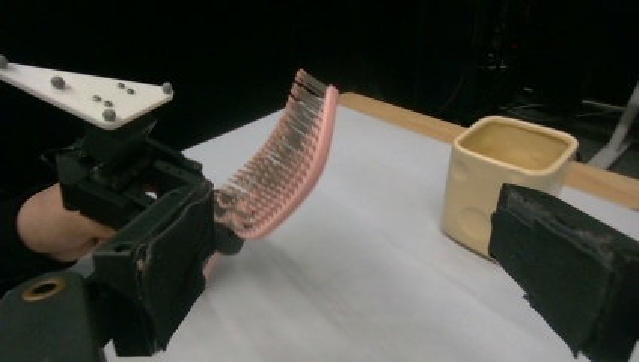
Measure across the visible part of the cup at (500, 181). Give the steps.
Physical span ≈ 13.0 cm
Edge pixels: (473, 251), (524, 121)
Span in pixels = √((524 - 473)² + (251 - 121)²) = 140 px
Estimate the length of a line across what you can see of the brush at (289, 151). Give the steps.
Physical span ≈ 11.5 cm
Edge pixels: (233, 232), (334, 88)
Span in pixels = √((334 - 233)² + (232 - 88)²) = 176 px
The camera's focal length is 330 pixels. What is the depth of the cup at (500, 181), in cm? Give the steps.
Distance from the camera = focal length × physical span / span in pixels = 330 × 13.0 / 140 = 30.6 cm
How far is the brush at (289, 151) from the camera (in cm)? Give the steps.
Distance from the camera = focal length × physical span / span in pixels = 330 × 11.5 / 176 = 21.6 cm
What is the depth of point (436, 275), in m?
0.307
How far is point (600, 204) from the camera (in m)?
0.360
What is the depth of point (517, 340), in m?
0.251
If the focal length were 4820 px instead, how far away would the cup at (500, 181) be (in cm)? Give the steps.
Distance from the camera = focal length × physical span / span in pixels = 4820 × 13.0 / 140 = 447.6 cm
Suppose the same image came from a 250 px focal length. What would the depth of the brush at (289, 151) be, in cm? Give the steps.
Distance from the camera = focal length × physical span / span in pixels = 250 × 11.5 / 176 = 16.3 cm
